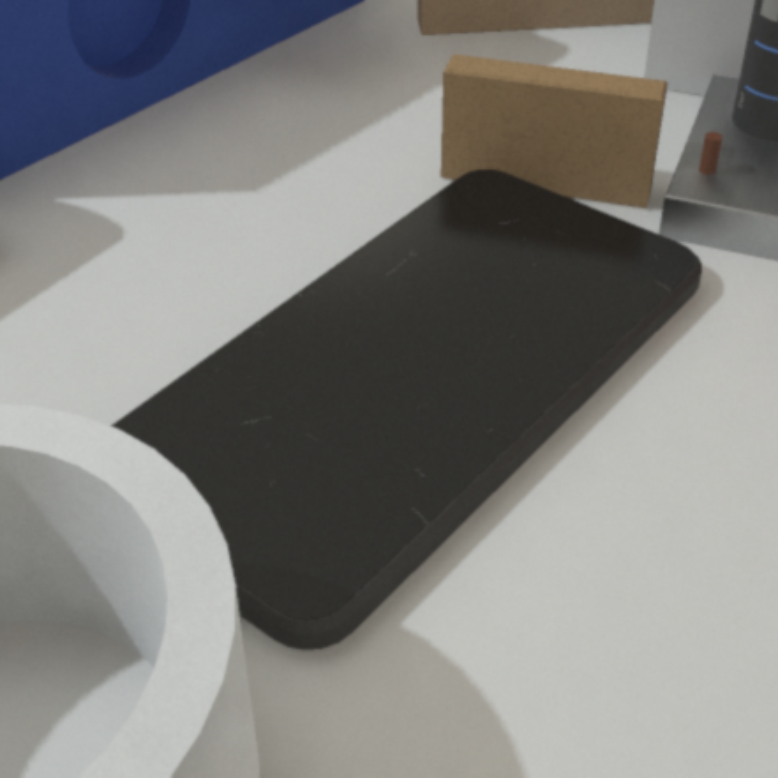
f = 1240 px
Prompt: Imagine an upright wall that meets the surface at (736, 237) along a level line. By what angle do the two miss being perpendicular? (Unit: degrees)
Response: 90

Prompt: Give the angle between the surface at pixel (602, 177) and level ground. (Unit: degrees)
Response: 90

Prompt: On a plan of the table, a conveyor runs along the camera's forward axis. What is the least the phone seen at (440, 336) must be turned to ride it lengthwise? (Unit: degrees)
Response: 39

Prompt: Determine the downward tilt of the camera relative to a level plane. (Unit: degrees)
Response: 42

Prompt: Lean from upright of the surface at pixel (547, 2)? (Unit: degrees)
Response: 0

